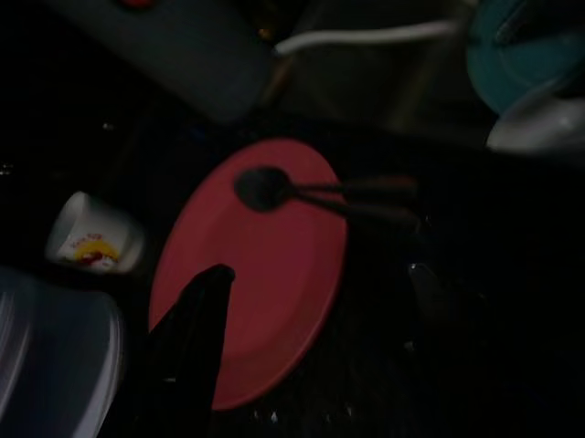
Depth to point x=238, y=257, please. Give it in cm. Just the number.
32.8
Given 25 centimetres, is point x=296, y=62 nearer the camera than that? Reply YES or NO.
NO
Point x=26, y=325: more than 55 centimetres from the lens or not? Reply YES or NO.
NO
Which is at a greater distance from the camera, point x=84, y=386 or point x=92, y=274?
point x=92, y=274
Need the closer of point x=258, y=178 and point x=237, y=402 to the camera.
point x=237, y=402
